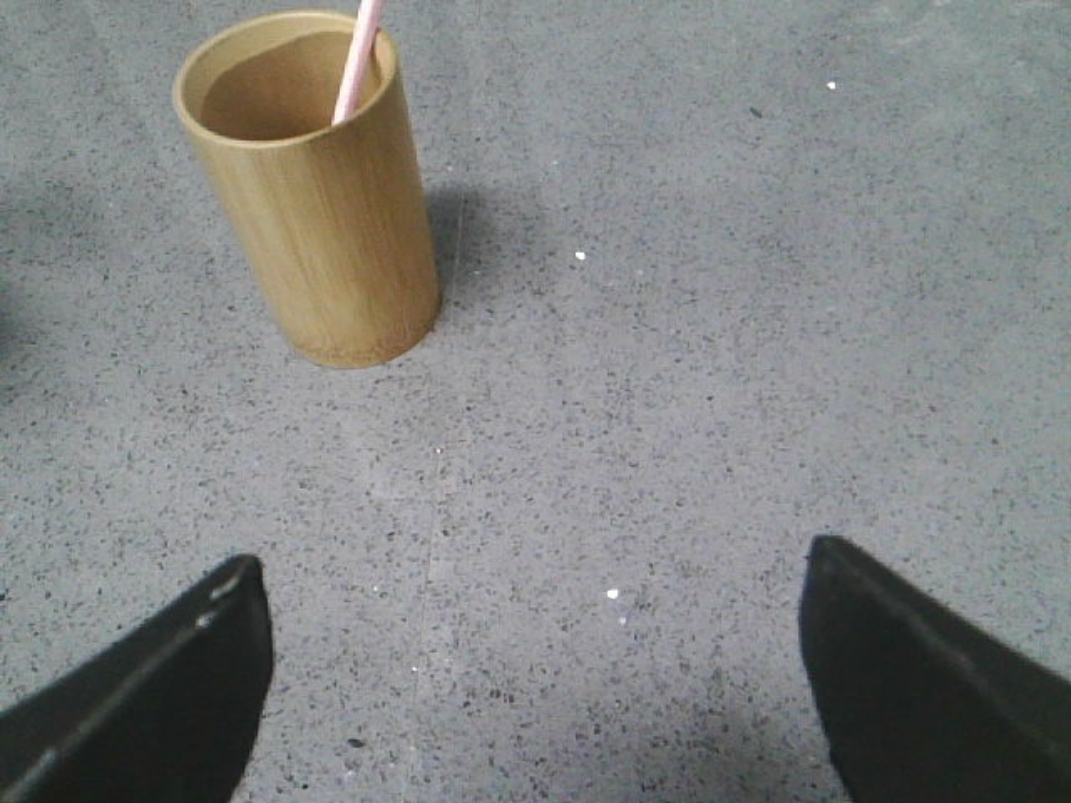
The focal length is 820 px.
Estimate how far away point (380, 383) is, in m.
0.378
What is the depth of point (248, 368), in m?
0.385
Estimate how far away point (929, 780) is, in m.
0.085
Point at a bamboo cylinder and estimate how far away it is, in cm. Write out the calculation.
Pixel: (322, 199)
Edges: (234, 229), (413, 145)
Apparent span = sqrt((413 - 234)^2 + (229 - 145)^2) = 198 px
Real span ≈ 7.5 cm
Distance = focal length * real span / apparent span = 820 * 7.5 / 198 = 31.1 cm
